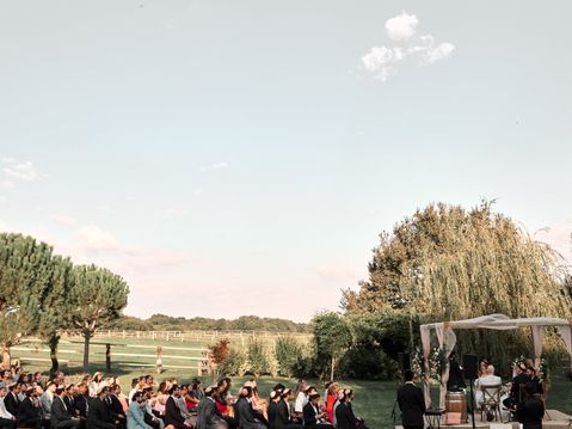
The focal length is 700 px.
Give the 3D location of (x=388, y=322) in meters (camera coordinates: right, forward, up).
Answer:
(5.38, 36.79, -5.65)

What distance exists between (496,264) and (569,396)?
5477 millimetres

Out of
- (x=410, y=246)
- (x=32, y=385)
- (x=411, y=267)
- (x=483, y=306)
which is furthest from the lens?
(x=410, y=246)

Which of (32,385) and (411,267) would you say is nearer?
(32,385)

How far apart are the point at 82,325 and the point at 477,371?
35068 millimetres

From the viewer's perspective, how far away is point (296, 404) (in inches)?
641

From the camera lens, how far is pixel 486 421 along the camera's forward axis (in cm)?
1647

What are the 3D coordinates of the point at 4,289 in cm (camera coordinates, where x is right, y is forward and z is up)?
(-1522, 3706, -407)

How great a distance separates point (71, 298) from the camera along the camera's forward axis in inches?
1683

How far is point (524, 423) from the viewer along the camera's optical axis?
35.8 ft

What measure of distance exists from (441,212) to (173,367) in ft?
76.3

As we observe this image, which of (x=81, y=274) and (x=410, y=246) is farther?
(x=410, y=246)

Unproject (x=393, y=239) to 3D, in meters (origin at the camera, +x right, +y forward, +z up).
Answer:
(8.44, 55.23, -1.98)

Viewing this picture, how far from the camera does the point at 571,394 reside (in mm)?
26316

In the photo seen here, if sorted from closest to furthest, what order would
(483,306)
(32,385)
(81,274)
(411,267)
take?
(32,385), (483,306), (411,267), (81,274)

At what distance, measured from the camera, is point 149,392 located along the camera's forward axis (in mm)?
15643

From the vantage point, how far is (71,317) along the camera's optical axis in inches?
1694

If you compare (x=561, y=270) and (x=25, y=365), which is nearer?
(x=561, y=270)

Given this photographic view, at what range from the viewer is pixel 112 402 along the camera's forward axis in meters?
15.3

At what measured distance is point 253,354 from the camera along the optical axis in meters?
38.7

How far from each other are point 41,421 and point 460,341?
16385 millimetres

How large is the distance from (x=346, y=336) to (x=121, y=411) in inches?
879

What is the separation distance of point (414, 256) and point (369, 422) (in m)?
34.1
